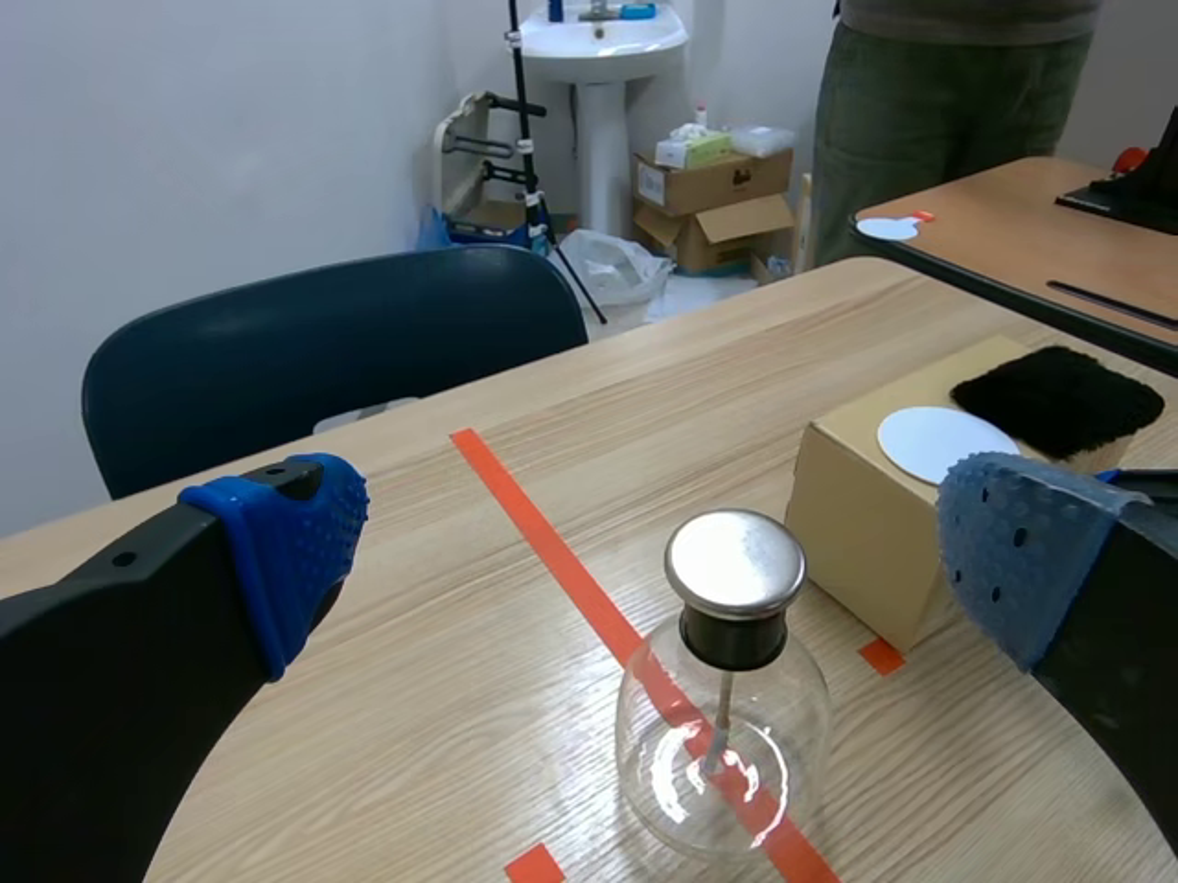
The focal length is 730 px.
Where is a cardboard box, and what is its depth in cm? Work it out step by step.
Pixel: (739, 179)
Edge pixels: (634, 186), (788, 182)
Size in pixels = √((788 − 634)² + (186 − 182)²) = 154 px
Actual size ≈ 49.4 cm
Depth = focal length × actual size ÷ size in pixels = 730 × 49.4 ÷ 154 = 234.2 cm
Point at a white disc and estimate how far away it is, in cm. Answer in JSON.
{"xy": [923, 440], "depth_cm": 36.9}
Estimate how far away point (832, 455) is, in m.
0.389
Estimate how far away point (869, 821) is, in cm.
32.6
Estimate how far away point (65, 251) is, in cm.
93.7
